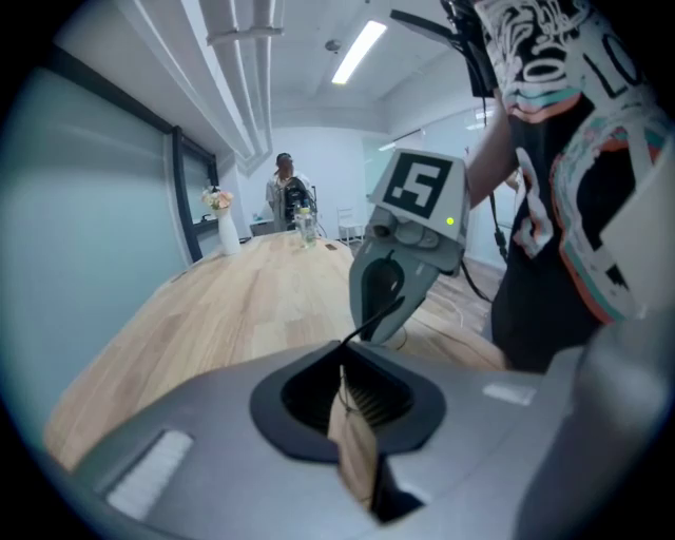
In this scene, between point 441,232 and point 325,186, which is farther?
point 325,186

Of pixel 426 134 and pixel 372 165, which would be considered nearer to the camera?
pixel 426 134

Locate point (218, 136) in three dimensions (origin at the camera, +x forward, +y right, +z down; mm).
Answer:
(1112, -1220, -1319)

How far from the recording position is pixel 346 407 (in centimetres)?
13.0

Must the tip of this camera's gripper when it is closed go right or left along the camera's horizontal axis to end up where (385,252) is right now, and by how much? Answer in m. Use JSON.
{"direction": "right", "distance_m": 0.042}

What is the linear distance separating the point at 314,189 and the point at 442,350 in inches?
122.92

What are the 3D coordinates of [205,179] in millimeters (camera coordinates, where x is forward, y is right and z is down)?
(1454, -1627, -1053)

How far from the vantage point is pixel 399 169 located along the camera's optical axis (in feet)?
0.425

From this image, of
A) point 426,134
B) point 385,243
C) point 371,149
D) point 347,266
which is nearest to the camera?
point 385,243

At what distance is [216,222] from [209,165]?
2.499 ft

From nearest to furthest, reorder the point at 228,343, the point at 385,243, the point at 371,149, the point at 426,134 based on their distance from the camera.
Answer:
the point at 385,243, the point at 228,343, the point at 426,134, the point at 371,149

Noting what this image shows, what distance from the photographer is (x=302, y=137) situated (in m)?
2.684

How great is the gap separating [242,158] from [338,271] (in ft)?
10.124

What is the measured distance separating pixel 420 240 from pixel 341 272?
1.014ft

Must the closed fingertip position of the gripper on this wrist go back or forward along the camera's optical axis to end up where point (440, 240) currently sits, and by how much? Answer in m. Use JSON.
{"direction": "forward", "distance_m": 0.022}

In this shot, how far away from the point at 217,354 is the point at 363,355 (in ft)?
0.779

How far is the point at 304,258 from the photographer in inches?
22.43

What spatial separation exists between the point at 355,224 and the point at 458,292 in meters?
2.459

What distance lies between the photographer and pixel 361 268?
0.182 metres

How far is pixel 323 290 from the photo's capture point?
0.352 metres

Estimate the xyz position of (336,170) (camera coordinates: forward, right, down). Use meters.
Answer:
(3.127, -0.051, -2.070)

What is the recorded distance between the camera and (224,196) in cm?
63.0

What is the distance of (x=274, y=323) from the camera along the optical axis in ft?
0.848

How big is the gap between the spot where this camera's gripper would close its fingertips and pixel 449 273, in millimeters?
108

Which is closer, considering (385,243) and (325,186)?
(385,243)

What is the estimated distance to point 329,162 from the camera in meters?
3.025

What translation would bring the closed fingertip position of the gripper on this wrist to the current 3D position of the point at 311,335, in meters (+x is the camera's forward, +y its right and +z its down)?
(0.119, -0.050, 0.052)
